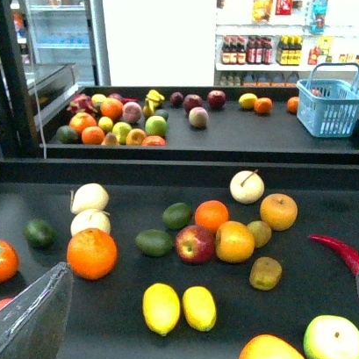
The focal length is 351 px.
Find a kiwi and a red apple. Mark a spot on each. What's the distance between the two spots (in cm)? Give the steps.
Kiwi: pixel (264, 271), depth ≈ 65.2 cm
Red apple: pixel (194, 243), depth ≈ 69.7 cm
Offset in the image plane ≈ 13.8 cm
Depth offset = 69.7 - 65.2 = 4.5 cm
Total distance = sqrt(offset in the image plane^2 + depth offset^2) = sqrt(13.8^2 + 4.5^2) = 14.5 cm
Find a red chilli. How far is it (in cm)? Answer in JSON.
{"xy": [339, 249], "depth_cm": 73.9}
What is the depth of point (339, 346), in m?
0.494
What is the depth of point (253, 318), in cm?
60.9
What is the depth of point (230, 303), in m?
0.637
